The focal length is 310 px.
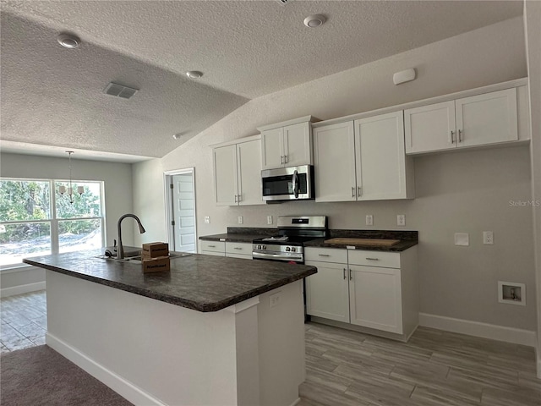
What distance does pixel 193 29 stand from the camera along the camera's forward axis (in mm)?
2639

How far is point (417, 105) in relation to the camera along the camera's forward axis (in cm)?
288

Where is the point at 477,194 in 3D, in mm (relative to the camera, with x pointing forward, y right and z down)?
(2918, 1934, -83)

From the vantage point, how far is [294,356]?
6.65ft

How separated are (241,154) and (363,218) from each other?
1839 millimetres

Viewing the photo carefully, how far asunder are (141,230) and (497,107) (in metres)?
3.02

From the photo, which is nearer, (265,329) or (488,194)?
(265,329)

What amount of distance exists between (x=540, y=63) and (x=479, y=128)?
58 centimetres

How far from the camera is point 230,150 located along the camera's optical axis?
440 cm

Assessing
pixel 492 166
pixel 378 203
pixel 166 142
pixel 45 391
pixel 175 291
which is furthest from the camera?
pixel 166 142

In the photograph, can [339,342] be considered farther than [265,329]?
Yes

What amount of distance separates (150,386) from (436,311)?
271 cm

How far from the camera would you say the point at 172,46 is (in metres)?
2.89

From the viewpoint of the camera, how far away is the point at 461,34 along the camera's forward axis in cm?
292

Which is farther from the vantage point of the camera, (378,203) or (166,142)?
(166,142)

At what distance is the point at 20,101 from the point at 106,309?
2.62 meters

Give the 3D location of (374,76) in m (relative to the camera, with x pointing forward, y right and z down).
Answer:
(3.44, 1.15, -1.39)

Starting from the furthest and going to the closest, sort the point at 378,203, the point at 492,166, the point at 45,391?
1. the point at 378,203
2. the point at 492,166
3. the point at 45,391

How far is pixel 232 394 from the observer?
158 cm

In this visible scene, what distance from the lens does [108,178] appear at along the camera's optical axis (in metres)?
6.48

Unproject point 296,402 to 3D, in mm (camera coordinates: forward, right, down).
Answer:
(2041, 169, 1303)

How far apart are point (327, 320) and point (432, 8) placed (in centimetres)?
303

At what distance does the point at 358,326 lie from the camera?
3131 millimetres
